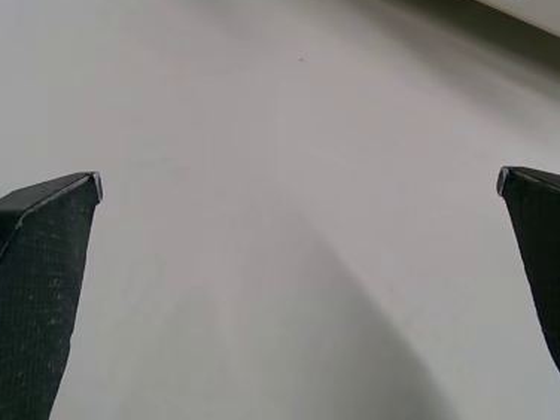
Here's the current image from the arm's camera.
which one closer to camera, pixel (163, 393) or pixel (207, 73)? Answer: pixel (163, 393)
Next, the distance between pixel (142, 332) and pixel (207, 73). Answer: 103 millimeters
what is distance of pixel (379, 277) to the camera Answer: 139 millimeters
